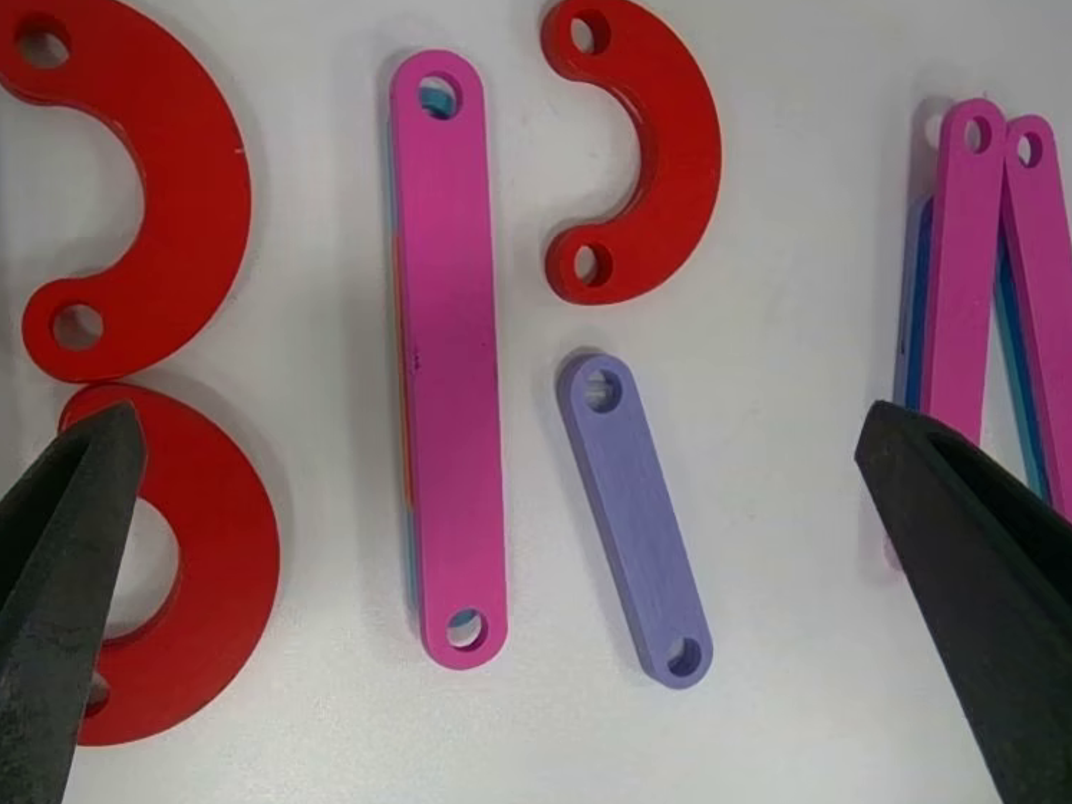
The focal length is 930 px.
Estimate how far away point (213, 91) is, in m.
0.176
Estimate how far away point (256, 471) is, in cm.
18.8
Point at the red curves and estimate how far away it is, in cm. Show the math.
Pixel: (217, 563)
Edge pixels: (165, 395), (184, 719)
Span in the image = √((184 − 165)² + (719 − 395)²) = 325 px
True span ≈ 6.5 cm
Distance = focal length × true span ÷ span in the image = 930 × 6.5 ÷ 325 = 18.6 cm
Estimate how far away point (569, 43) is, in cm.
20.4
